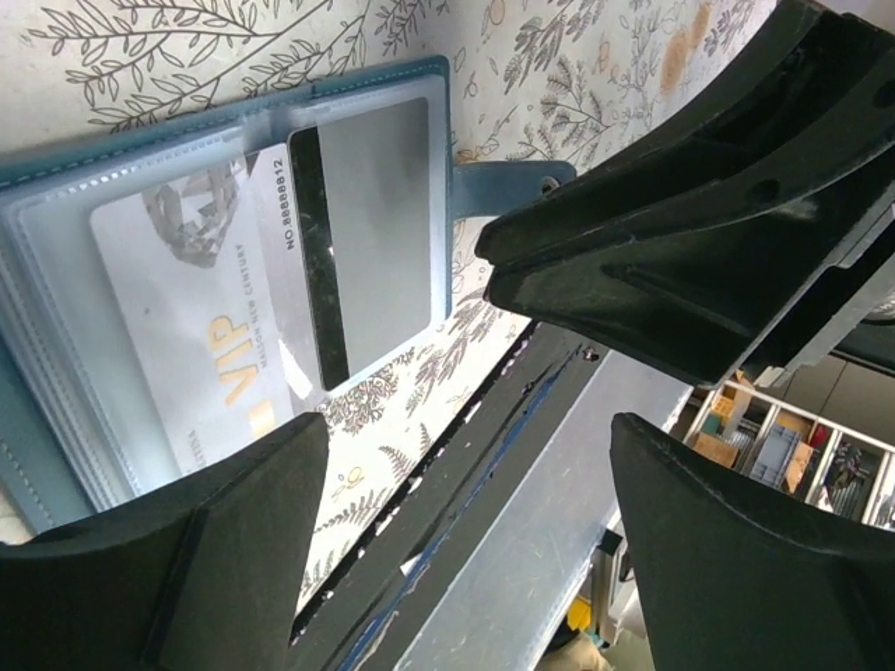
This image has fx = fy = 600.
<question>If this picture were projected onto a translucent screen, which side would the card holder at (21, 213) be on for someone watching from behind it: right or left?</question>
<answer>Right</answer>
<question>Relative to the gripper in the camera image, which side does the whitish VIP card at (178, 231) occupy, right or left?</question>
<answer>Left</answer>
